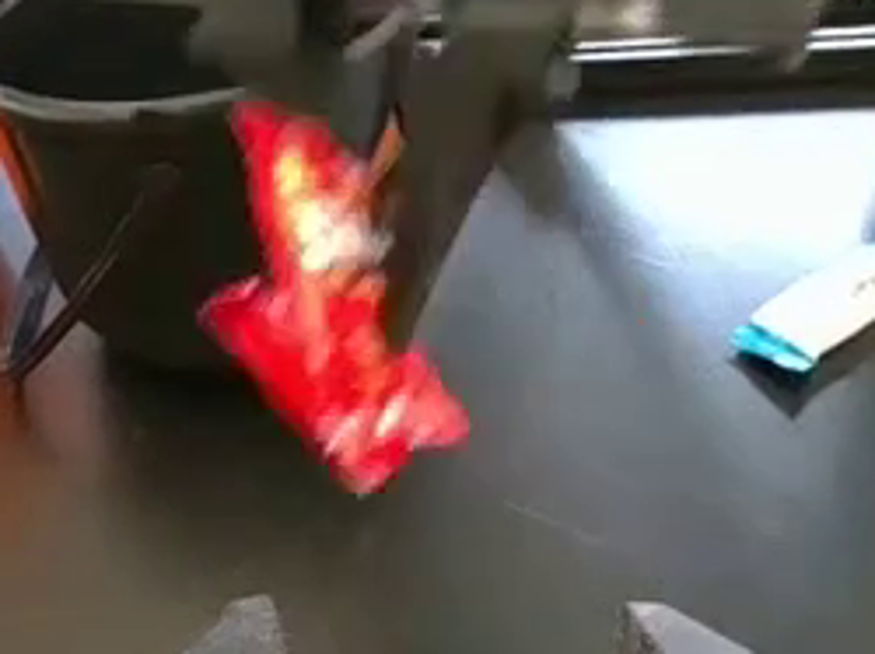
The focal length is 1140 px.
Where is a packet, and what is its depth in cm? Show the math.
Pixel: (351, 386)
Edges: (214, 334), (380, 268)
Span in pixels = sqrt((380 - 214)**2 + (334 - 268)**2) = 179 px
Physical span ~ 4.1 cm
Depth = focal length * physical span / span in pixels = 1140 * 4.1 / 179 = 26.1 cm
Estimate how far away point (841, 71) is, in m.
0.569
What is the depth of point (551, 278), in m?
0.490
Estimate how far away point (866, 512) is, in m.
0.384
